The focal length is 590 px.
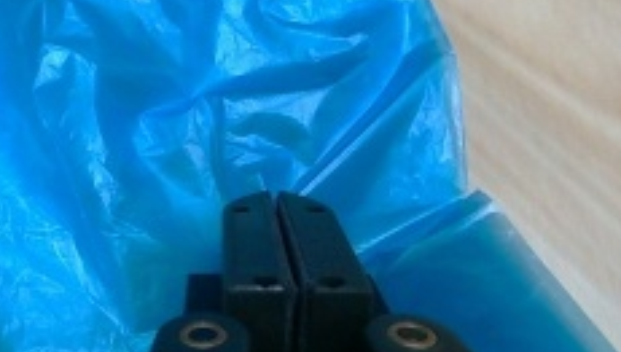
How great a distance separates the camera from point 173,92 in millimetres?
101

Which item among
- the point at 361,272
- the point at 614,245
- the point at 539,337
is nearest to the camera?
the point at 361,272

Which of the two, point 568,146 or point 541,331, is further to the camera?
point 568,146

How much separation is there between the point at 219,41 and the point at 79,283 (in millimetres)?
50

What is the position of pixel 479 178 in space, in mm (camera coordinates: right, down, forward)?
(32, 1, 120)

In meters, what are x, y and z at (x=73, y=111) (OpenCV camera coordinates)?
(-0.040, -0.011, 0.094)

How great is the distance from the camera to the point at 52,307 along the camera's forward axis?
3.30 inches

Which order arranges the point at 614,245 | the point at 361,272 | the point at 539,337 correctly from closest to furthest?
the point at 361,272, the point at 539,337, the point at 614,245

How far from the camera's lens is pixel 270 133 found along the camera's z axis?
4.04 inches

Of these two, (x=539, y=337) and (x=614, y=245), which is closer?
(x=539, y=337)

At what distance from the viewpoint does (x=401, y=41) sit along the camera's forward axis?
114 millimetres

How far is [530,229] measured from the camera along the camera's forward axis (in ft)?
0.418

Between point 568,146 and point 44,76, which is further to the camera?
point 568,146

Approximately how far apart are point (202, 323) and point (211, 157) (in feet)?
0.117

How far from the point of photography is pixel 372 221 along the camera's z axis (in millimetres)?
102

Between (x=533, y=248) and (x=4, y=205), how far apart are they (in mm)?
101

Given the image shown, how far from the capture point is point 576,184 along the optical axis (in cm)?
13.3

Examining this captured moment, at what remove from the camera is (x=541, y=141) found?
5.28 inches

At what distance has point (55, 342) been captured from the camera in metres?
0.082

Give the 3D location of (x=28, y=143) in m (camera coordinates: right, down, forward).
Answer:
(-0.046, -0.006, 0.091)

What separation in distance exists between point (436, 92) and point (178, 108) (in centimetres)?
4.8

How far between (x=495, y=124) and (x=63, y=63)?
0.089m

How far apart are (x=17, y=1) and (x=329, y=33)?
2.20 inches
